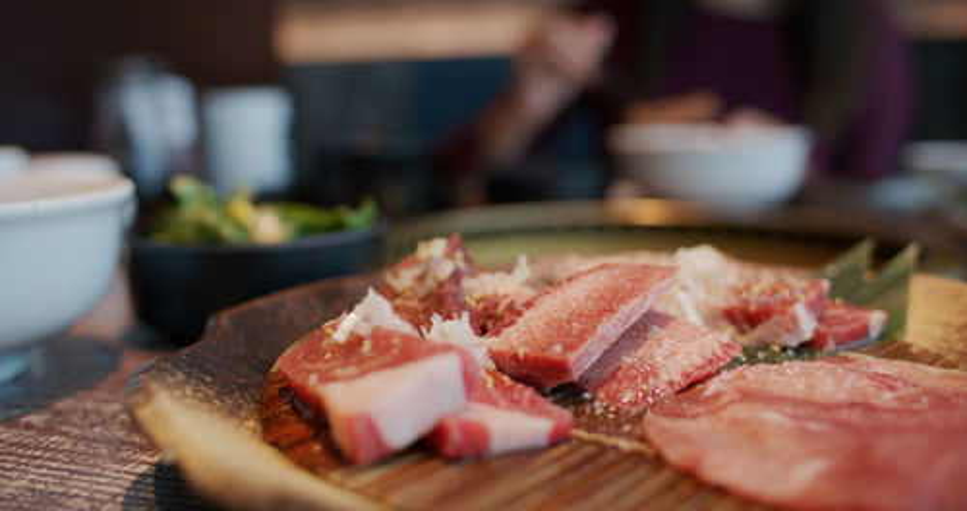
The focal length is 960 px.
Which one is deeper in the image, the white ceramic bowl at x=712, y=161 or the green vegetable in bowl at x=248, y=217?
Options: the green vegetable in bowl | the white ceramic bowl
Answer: the white ceramic bowl
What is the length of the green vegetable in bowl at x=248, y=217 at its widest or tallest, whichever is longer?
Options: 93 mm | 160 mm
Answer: 93 mm
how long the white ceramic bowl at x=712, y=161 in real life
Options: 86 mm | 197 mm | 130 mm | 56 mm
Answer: 130 mm
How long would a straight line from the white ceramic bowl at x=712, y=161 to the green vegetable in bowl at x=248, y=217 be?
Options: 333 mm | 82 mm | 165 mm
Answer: 333 mm
